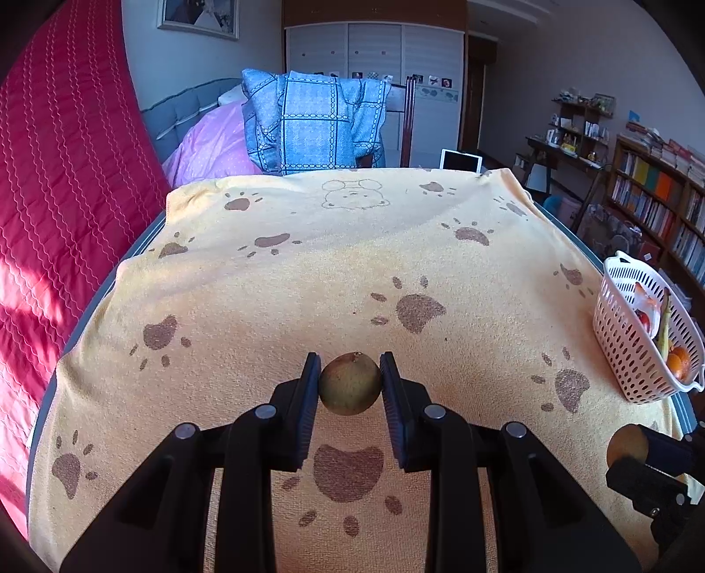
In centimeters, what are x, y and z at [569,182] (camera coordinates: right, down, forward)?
(242.3, -120.0, 206.8)

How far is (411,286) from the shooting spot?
0.817ft

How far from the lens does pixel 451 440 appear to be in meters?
0.065

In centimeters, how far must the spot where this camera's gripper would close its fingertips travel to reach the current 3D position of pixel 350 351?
7.1

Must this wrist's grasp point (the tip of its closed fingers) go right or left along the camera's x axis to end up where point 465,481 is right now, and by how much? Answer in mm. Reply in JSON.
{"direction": "right", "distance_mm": 28}

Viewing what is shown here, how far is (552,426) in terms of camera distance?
5.57 inches

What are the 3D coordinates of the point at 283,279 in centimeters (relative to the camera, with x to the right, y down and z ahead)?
(-6.2, -1.1, 24.8)

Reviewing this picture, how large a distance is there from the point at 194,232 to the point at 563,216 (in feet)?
9.436

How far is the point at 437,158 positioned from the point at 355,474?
3.749 meters

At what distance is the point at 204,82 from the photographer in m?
1.258

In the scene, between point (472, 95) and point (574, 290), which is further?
point (472, 95)

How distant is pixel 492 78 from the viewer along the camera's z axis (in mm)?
3269

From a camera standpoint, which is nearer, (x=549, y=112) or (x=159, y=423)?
(x=159, y=423)

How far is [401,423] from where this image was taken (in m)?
0.076

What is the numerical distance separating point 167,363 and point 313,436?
136 millimetres

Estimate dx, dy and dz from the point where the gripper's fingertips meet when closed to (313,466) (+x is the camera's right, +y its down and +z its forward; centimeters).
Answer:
(-2.1, 7.0, 0.6)

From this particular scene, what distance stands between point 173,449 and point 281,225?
1.027ft

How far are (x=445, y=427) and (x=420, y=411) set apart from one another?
1.1cm

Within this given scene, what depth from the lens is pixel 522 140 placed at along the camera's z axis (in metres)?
2.841

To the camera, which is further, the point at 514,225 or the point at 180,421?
the point at 514,225

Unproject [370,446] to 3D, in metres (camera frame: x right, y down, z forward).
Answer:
(0.012, 0.095, 0.147)

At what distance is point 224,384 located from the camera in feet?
0.575

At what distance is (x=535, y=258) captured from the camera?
0.941 ft

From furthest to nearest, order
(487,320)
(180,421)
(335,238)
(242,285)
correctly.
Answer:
1. (335,238)
2. (242,285)
3. (487,320)
4. (180,421)

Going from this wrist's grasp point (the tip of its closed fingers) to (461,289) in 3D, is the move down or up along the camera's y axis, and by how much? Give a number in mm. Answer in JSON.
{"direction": "up", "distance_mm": 37}

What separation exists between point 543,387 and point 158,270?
0.405 metres

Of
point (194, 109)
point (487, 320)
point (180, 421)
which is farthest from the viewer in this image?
point (194, 109)
